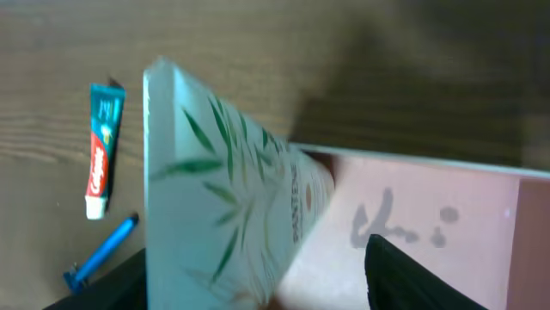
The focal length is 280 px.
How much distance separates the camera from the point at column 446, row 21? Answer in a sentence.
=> From the viewpoint of this photo, the point at column 446, row 21 is 23.1cm away.
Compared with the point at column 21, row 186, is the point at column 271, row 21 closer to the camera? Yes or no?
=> Yes.
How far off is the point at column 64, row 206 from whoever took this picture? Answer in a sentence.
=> As far as I can tell, the point at column 64, row 206 is 33.2cm from the camera.
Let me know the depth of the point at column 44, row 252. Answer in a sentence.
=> The scene depth at the point at column 44, row 252 is 33.7cm.
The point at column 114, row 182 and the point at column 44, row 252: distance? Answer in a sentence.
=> The point at column 44, row 252 lies at a distance from the point at column 114, row 182 of about 13.5cm.
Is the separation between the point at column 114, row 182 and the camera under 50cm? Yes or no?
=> Yes.
